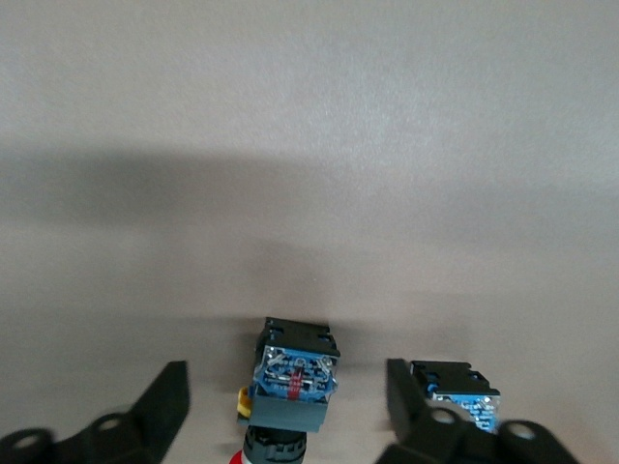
The distance from the gripper fingertips to the button seen at (294,372) is what in centimetres? Use a full sentence. Answer: The distance from the fingertips to the button seen at (294,372) is 0.8 cm.
